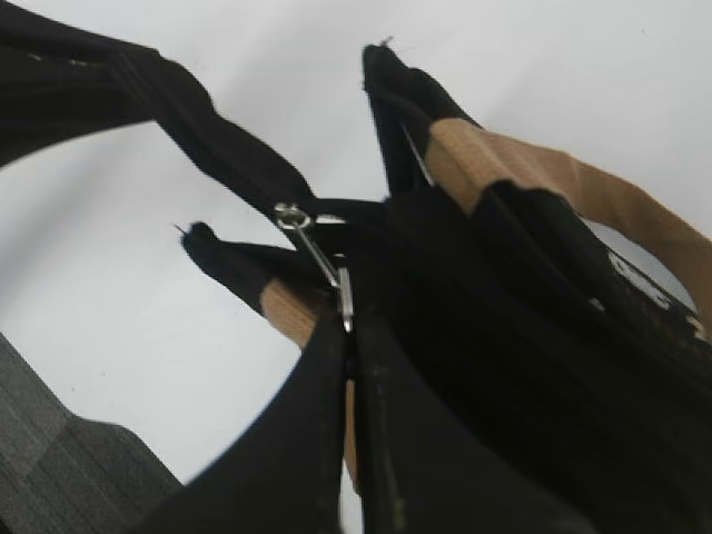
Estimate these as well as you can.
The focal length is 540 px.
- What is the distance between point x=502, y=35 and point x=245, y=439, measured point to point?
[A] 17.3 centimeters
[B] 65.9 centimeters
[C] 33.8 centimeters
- C
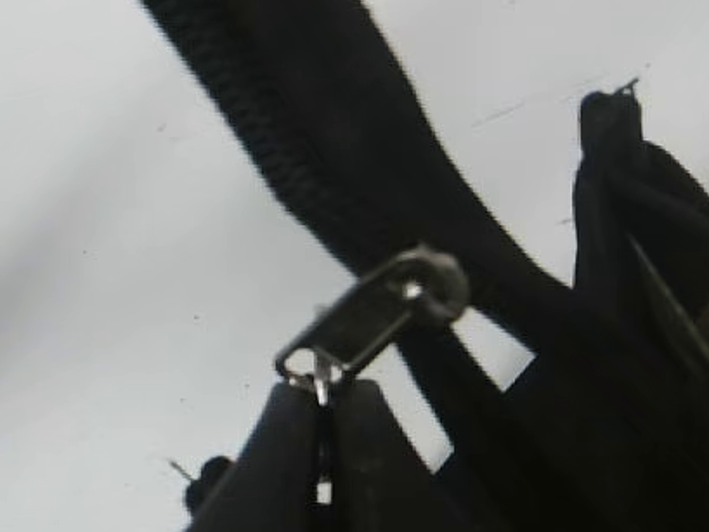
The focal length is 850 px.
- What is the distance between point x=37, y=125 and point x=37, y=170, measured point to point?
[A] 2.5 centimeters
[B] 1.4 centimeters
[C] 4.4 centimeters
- A
